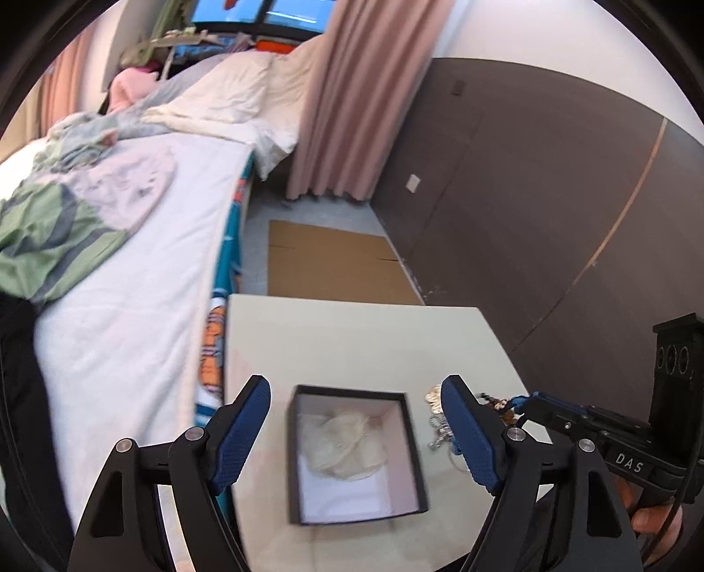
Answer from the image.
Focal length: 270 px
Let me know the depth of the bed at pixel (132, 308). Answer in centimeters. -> 25.0 cm
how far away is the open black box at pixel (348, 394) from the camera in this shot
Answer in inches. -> 9.2 in
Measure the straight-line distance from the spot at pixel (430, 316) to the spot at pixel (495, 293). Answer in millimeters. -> 567 mm
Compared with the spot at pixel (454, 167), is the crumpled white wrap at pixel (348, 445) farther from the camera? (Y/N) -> N
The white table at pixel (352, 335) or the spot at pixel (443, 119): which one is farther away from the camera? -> The spot at pixel (443, 119)
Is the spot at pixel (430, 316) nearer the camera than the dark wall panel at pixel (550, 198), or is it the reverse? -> The spot at pixel (430, 316)
